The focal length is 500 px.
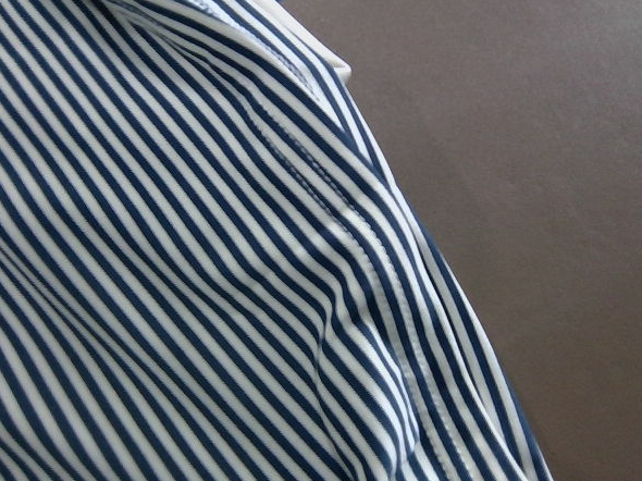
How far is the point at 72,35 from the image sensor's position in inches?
7.48

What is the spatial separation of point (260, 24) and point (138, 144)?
6.1 centimetres

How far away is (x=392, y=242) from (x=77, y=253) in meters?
0.105

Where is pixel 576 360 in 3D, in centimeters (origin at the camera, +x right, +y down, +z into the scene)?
(8.6, 4.0, 16.8)

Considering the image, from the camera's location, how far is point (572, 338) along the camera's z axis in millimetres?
170

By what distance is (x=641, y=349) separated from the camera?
0.552 ft

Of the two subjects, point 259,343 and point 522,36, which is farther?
point 522,36

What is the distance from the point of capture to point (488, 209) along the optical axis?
181mm

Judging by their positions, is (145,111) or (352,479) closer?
(352,479)

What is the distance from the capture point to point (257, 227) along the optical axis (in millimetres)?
167

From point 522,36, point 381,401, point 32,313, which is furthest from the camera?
point 522,36

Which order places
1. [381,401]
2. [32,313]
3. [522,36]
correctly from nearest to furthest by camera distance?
[381,401] → [32,313] → [522,36]

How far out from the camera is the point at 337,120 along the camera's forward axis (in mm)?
174

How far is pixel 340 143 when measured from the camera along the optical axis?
16.9 cm

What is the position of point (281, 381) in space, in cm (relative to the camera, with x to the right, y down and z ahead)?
(-1.3, 4.6, 16.2)

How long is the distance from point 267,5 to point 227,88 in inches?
1.39

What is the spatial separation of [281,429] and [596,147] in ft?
0.494

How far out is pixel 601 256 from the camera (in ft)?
0.577

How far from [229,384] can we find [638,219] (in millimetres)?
154

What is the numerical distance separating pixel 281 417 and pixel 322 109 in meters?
0.103

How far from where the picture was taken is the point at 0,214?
0.173 m

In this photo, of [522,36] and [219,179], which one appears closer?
[219,179]

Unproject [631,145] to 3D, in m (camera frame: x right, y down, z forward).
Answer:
(0.115, -0.035, 0.185)
